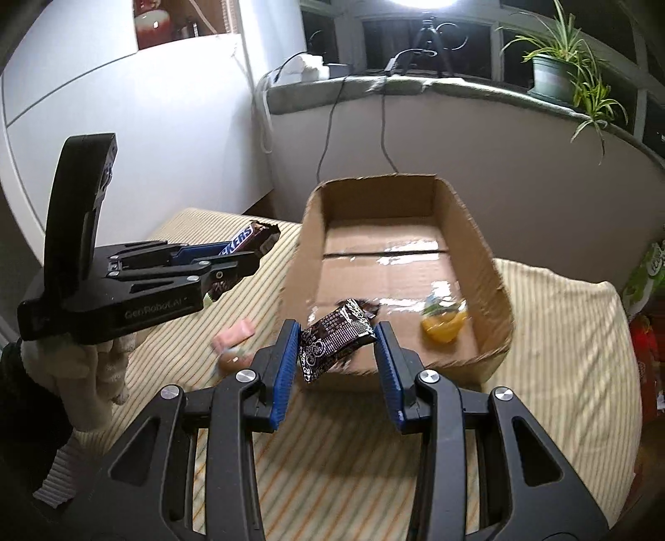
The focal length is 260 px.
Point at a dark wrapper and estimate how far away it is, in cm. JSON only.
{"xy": [336, 339], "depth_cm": 11.5}
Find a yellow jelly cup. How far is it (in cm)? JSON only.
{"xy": [442, 327], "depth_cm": 19.8}
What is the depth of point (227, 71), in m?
0.483
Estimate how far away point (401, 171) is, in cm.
55.8
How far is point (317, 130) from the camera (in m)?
0.579
